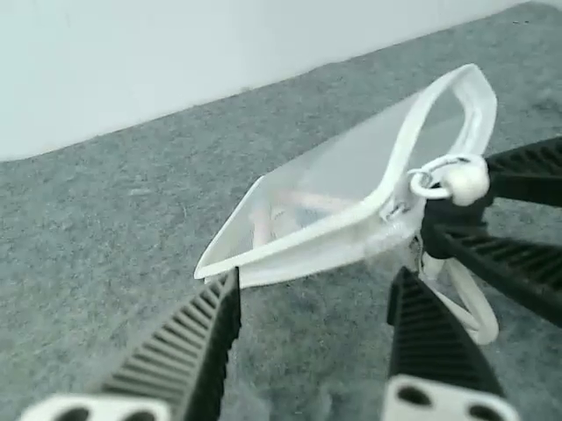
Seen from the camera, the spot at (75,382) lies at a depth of 26.0 cm.
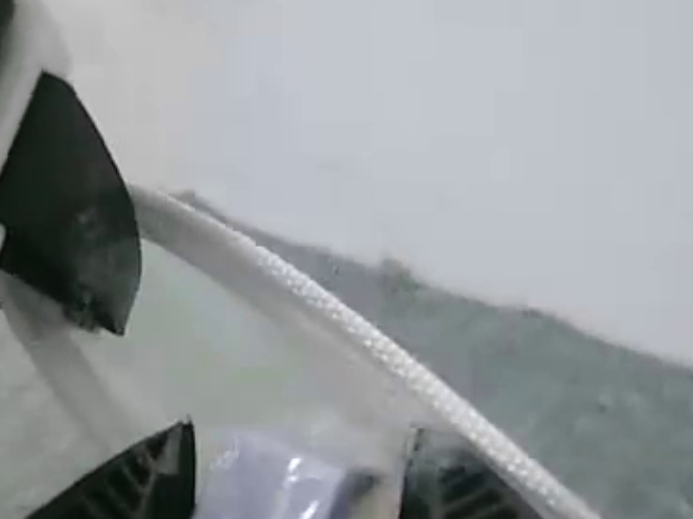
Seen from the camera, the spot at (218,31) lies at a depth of 59.7 cm.
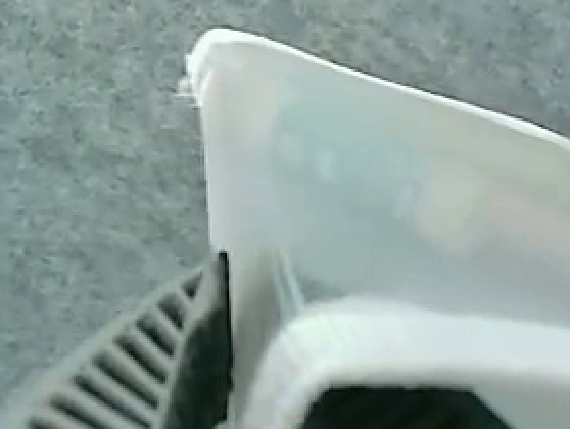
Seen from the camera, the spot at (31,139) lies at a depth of 27.4 cm.
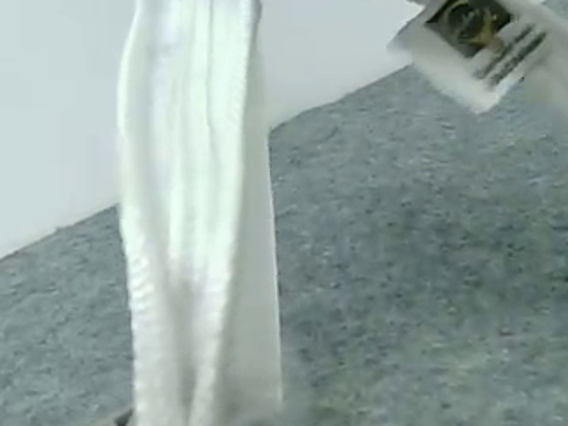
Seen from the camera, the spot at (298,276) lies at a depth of 36.7 cm.
